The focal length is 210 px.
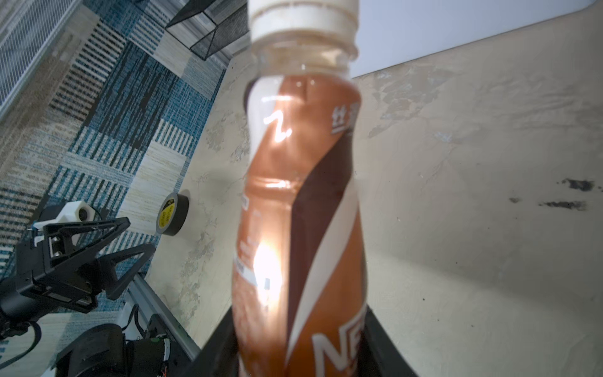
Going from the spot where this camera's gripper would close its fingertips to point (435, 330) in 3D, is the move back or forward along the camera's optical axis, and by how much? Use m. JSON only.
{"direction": "forward", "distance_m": 0.096}

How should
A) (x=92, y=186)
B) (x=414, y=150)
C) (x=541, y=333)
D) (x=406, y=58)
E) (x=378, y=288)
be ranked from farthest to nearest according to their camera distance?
(x=92, y=186) > (x=406, y=58) > (x=414, y=150) > (x=378, y=288) > (x=541, y=333)

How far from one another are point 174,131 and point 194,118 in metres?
0.08

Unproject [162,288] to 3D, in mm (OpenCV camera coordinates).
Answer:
(-325, 229, 508)

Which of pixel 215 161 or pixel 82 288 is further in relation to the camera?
pixel 215 161

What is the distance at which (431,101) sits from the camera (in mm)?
260

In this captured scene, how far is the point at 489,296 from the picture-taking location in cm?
17.7

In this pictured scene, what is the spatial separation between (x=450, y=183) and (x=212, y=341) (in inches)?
9.67

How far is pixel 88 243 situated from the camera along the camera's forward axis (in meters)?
0.27

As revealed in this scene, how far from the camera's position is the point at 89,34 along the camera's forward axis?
1.717ft

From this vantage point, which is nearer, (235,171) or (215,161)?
(235,171)

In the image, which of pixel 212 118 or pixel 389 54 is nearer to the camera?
pixel 389 54

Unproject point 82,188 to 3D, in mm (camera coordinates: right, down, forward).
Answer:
(-546, 6, 536)

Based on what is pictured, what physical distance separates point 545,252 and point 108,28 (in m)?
0.89

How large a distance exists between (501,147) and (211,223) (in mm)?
481

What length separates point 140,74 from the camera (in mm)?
604

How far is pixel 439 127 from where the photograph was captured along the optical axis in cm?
24.4

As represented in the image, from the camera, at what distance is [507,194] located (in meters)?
0.19

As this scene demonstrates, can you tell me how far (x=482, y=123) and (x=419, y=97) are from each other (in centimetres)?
7.8

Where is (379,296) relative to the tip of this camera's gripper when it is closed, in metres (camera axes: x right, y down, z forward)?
(0.088, 0.059, 0.131)

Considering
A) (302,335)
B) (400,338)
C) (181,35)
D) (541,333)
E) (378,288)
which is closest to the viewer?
(302,335)

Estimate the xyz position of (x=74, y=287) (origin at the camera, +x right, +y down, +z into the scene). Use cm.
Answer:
(-26.0, 11.0, 24.6)

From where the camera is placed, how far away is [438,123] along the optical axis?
0.25 metres

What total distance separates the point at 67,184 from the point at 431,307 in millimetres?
765

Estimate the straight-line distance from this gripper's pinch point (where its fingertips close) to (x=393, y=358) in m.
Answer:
0.04

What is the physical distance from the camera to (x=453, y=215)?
0.687 ft

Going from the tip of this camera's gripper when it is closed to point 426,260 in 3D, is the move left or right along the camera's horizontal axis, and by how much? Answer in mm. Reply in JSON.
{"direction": "right", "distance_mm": 129}
